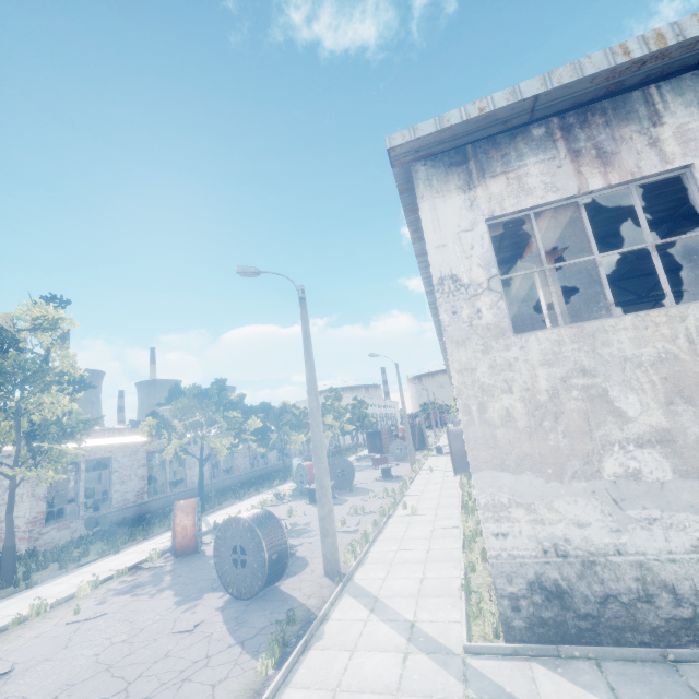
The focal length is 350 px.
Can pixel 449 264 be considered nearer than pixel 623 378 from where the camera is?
No

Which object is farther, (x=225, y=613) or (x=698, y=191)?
(x=225, y=613)

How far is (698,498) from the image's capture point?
18.8 ft

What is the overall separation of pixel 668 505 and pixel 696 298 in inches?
1157

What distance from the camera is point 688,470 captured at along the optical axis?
5824 millimetres

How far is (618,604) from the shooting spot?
580 centimetres

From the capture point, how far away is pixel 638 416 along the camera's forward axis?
6148 millimetres

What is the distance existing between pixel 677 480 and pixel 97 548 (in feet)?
72.0

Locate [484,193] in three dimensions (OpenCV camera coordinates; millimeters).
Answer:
(2943, -3396, 7625)

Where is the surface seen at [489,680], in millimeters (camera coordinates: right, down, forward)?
(2163, 5109, 5387)

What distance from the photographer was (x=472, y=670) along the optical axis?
566 cm

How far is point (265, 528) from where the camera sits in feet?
31.2

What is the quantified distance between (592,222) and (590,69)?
23.7ft

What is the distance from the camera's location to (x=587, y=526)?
610 centimetres

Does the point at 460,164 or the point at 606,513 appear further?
the point at 460,164

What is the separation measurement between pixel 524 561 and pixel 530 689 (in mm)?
1717

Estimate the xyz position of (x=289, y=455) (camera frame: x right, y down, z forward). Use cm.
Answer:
(-759, 1359, 4459)

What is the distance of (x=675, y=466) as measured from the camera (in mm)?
5883

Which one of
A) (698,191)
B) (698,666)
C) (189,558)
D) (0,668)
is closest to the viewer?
(698,666)

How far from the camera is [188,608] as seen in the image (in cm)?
919

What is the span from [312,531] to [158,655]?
803 cm

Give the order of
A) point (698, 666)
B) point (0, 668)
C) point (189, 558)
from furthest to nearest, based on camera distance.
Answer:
point (189, 558), point (0, 668), point (698, 666)

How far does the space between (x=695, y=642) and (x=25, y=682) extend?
12.1m
